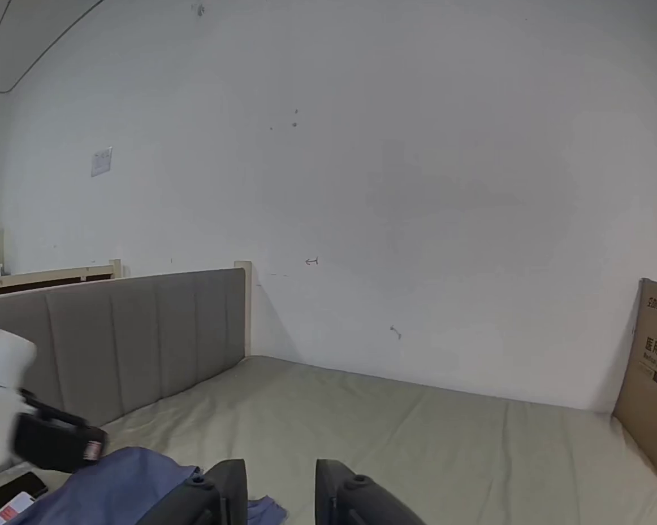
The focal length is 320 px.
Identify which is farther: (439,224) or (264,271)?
(264,271)

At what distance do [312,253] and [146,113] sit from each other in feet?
4.02

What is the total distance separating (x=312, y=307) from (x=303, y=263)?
0.17 m

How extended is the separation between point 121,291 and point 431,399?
94.6 cm

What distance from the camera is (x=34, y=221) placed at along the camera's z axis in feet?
6.29

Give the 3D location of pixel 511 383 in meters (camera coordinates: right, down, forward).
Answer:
(0.662, 0.383, 0.977)

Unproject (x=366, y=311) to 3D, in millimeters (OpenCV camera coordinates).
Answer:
(139, 172, 1150)

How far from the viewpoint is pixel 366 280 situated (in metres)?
1.15

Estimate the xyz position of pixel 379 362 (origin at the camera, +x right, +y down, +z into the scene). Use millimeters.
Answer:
(193, 356, 1129)

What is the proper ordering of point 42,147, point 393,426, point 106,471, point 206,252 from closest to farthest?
point 106,471 < point 393,426 < point 206,252 < point 42,147

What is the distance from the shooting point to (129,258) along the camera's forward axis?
1.51 m

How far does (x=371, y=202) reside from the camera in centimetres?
114.4

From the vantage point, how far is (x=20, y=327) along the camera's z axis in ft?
1.36

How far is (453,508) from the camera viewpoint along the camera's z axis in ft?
1.43

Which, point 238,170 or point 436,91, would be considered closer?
point 436,91

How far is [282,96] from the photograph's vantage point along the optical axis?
4.065ft

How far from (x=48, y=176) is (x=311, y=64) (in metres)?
2.14

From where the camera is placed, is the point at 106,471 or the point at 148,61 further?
the point at 148,61

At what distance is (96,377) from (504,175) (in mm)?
1335

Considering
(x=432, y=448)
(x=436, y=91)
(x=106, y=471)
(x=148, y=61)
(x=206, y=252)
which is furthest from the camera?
(x=148, y=61)

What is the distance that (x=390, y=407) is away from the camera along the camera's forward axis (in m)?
0.86

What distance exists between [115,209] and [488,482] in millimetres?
2004

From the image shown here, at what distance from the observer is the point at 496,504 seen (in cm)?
43.7
